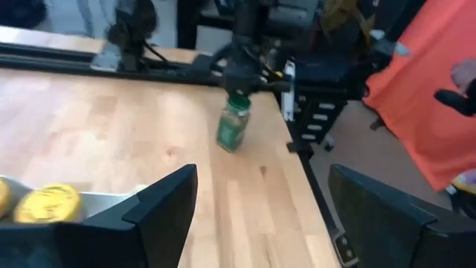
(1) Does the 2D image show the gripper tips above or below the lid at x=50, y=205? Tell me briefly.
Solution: In the 2D image, the gripper tips are above the lid at x=50, y=205.
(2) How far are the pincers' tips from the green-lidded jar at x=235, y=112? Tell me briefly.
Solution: Approximately 0.33 m.
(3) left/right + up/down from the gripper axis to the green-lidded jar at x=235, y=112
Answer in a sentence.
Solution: Move 0.02 m left and 0.05 m down.
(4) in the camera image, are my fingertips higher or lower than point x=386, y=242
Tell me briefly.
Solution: The fingertips are higher in the camera image.
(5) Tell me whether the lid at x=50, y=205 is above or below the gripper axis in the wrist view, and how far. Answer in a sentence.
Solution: Offset is 0.08 m down.
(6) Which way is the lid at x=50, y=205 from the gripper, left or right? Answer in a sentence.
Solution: It's left for the lid at x=50, y=205.
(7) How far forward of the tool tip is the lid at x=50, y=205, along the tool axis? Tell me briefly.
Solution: The lid at x=50, y=205: 0.09 m.
